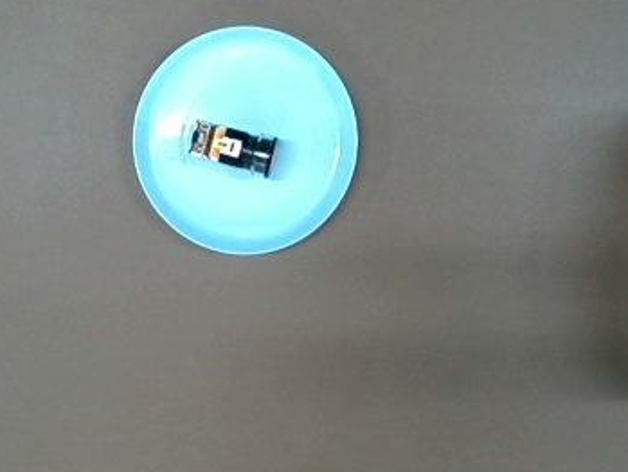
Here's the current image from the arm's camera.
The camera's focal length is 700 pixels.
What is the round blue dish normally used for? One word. eating
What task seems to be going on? picking or placing a small part
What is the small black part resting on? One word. plate
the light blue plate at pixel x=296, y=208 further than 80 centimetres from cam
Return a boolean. false
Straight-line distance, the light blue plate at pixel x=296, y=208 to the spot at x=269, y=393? 16.6 centimetres
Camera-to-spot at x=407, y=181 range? 60.9 centimetres
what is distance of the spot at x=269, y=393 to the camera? 61.5 centimetres
